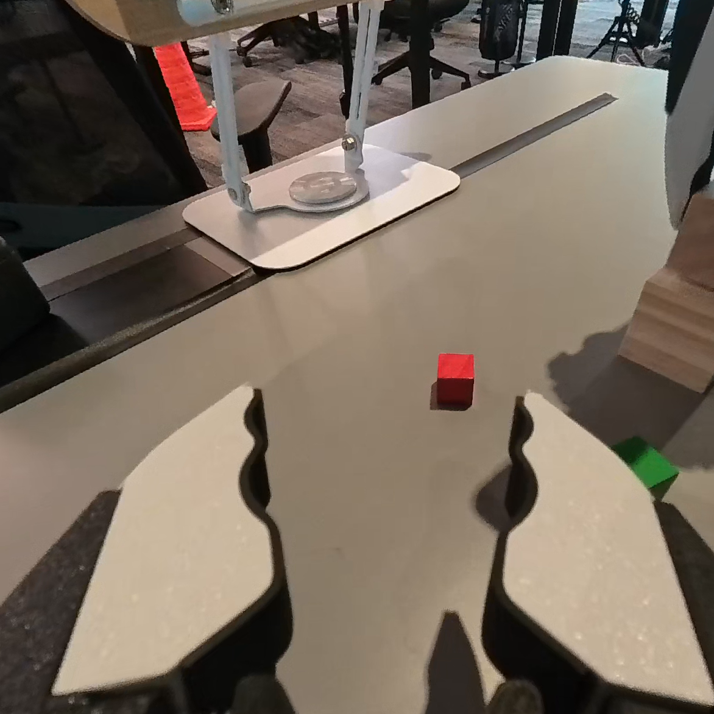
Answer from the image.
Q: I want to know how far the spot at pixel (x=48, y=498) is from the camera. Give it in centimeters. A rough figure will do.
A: Approximately 25 centimeters.
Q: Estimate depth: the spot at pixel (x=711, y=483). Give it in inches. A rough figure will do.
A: Approximately 8 inches.
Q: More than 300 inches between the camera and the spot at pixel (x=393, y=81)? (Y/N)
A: N.
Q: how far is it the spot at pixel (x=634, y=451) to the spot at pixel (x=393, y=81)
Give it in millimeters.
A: Approximately 3844 millimeters.
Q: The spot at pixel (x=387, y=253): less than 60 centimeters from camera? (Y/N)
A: Y.
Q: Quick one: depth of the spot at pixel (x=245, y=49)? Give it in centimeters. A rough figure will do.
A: Approximately 428 centimeters.
